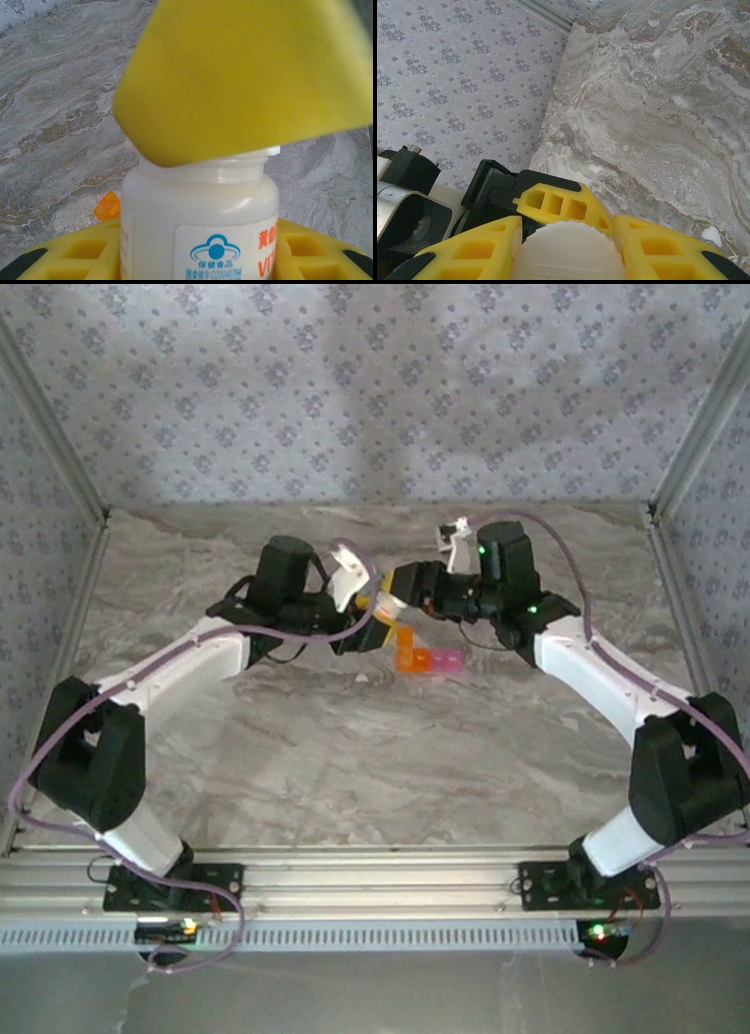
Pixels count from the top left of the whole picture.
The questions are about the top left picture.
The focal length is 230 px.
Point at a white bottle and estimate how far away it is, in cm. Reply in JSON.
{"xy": [198, 198], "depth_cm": 5.0}
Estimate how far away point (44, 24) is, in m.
0.45
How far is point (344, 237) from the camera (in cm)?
32.1
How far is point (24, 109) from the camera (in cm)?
32.8
